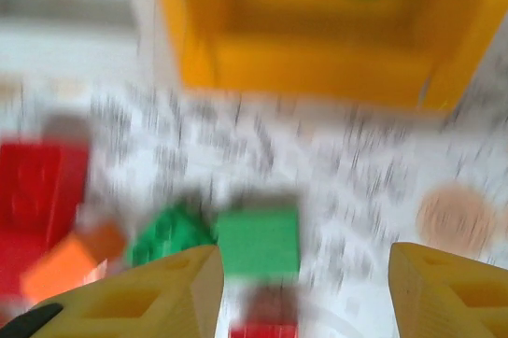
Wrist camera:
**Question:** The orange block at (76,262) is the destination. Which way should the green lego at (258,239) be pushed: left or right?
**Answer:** Left.

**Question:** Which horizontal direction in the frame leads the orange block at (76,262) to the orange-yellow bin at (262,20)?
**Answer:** Right.

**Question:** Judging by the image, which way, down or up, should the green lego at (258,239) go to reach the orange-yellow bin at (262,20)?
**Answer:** Up.

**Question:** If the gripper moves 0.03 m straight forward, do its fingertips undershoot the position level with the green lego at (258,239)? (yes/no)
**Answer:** Yes.

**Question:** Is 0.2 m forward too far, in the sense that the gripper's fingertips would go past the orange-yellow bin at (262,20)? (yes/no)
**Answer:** Yes.

